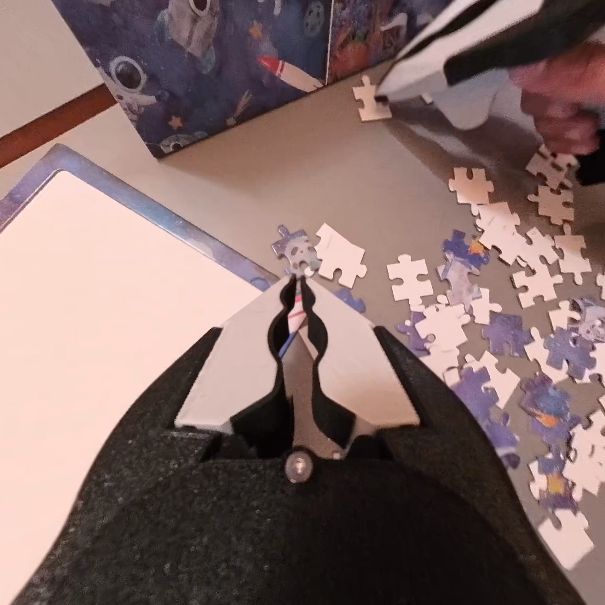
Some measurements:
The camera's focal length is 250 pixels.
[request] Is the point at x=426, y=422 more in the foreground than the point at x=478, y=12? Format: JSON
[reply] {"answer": true}
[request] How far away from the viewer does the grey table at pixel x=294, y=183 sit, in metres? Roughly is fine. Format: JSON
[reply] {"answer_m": 0.20}
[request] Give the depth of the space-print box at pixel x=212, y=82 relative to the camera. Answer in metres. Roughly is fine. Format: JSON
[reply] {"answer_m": 0.16}
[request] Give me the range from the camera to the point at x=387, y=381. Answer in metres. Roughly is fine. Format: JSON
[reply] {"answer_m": 0.07}
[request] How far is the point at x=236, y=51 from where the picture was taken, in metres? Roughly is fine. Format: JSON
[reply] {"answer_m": 0.16}
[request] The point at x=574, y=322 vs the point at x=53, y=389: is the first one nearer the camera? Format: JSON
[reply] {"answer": false}
